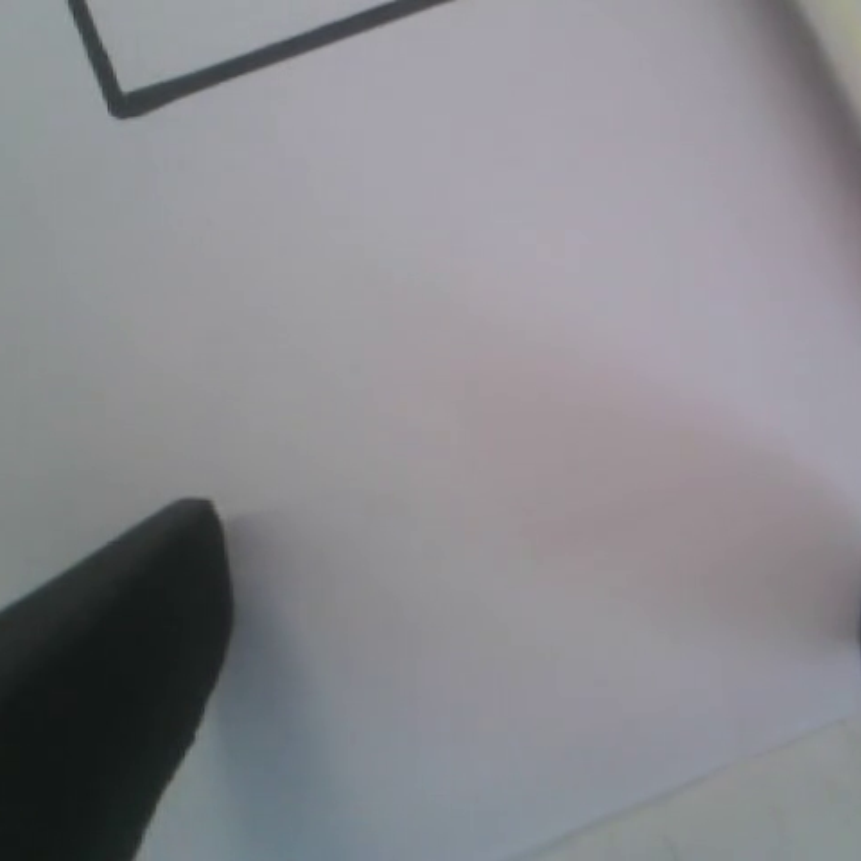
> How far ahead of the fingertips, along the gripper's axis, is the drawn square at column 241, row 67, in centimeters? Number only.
4.3
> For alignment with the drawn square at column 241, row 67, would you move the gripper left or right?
left
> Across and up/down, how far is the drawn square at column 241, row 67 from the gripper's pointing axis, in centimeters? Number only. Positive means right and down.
[-4.8, -7.1]
